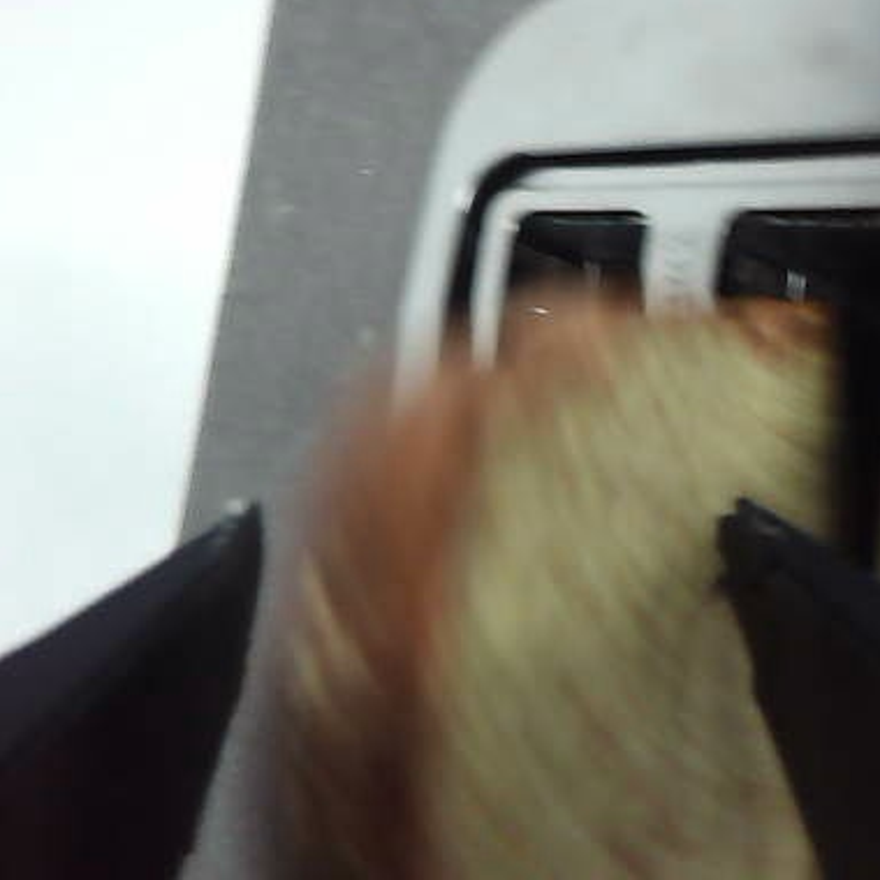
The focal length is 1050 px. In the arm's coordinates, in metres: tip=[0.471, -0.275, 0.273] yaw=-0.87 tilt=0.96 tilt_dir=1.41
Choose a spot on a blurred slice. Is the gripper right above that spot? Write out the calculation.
Blurred slice: at (550, 605)
Spot straight below the gripper: (669, 557)
Error right in the image ≈ -0.014 m
Error up in the image ≈ -0.007 m
Image right, in the arm's axes = (cos(yaw), sin(yaw)) = (cos(-0.87), sin(-0.87)) = (0.645, -0.764)
Image up, in the arm's axes = (-sin(yaw), cos(yaw)) = (0.764, 0.645)
Move = error right × image right + error up × image up = -0.014 × (0.645, -0.764) + (-0.007) × (0.764, 0.645) = (-0.014, 0.006) m
Goal = tip + move = (0.471, -0.275) + (-0.014, 0.006) = (0.457, -0.269) m
Length of the move = √((-0.014)² + 0.006²) = 0.015 m
Lined up (within 0.02 m)? 0.015 < 0.02, so yes
